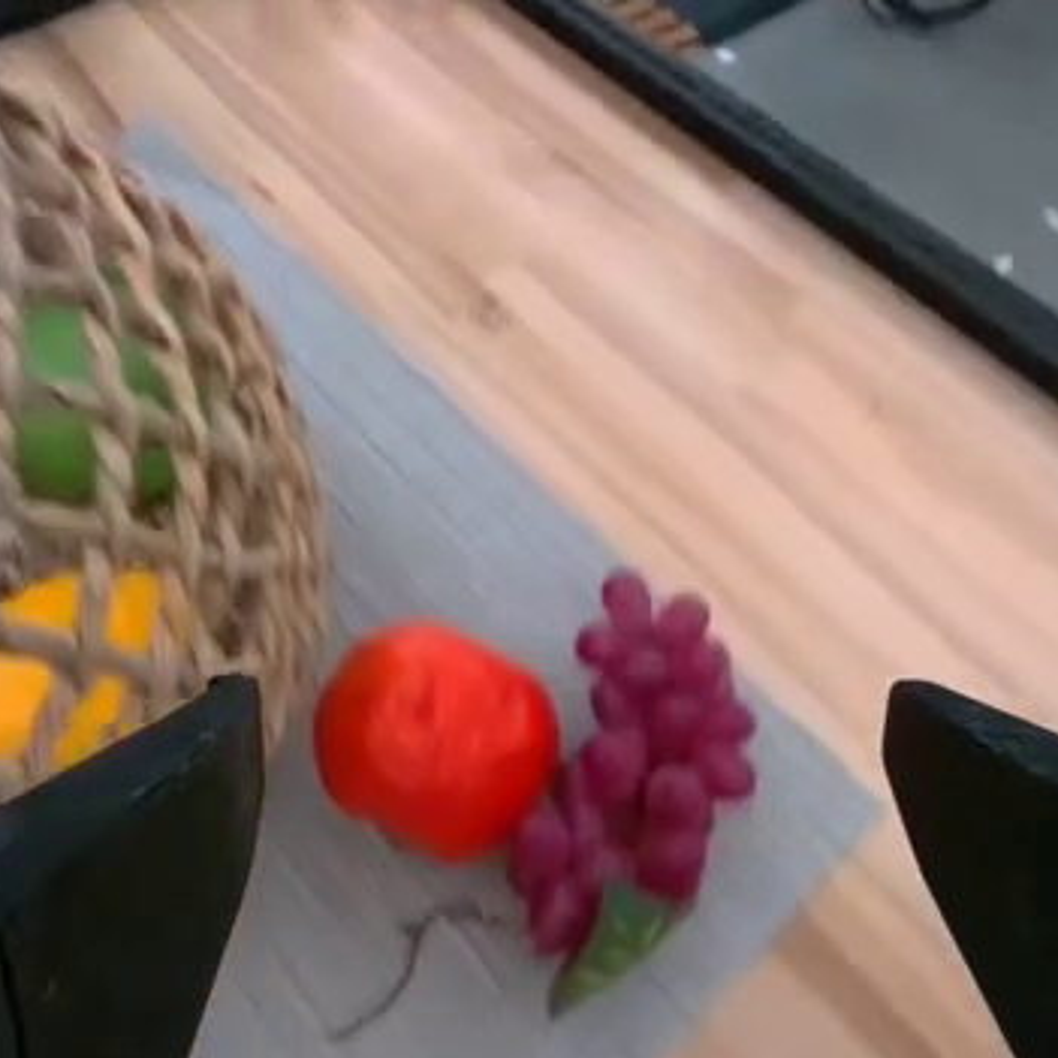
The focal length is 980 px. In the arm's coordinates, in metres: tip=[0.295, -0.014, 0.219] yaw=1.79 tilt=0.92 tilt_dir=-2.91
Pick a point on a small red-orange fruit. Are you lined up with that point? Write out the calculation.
Small red-orange fruit: pixel (435, 733)
Where the gripper would land if lowered straight down: (552, 987)
Offset right in the picture ≈ -0.032 m
Offset up in the picture ≈ 0.062 m
Picture right, in the arm's axes = (cos(yaw), sin(yaw)) = (cos(1.79), sin(1.79)) = (-0.217, 0.976)
Picture up, in the arm's axes = (-sin(yaw), cos(yaw)) = (-0.976, -0.217)
Move = offset right × picture right + offset up × picture up = -0.032 × (-0.217, 0.976) + 0.062 × (-0.976, -0.217) = (-0.054, -0.045) m
Goal = tip + move = (0.295, -0.014) + (-0.054, -0.045) = (0.241, -0.059) m
Distance to move = √((-0.054)² + (-0.045)²) = 0.070 m
Lined up (within 0.02 m)? 0.070 ≥ 0.02, so no
